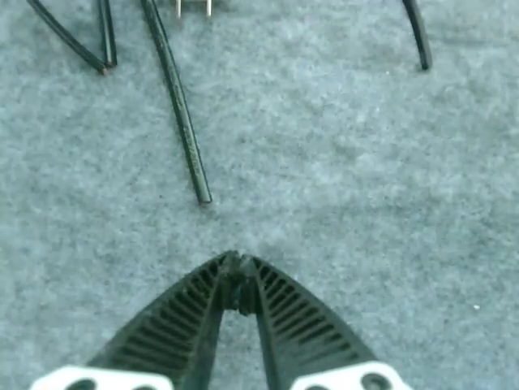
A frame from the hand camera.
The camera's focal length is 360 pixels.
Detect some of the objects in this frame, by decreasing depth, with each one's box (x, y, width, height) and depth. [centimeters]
1. black wire: [402, 0, 30, 70], 15.6 cm
2. black wire: [99, 0, 18, 67], 14.9 cm
3. black wire: [141, 0, 71, 204], 14.8 cm
4. black wire: [28, 0, 79, 75], 14.6 cm

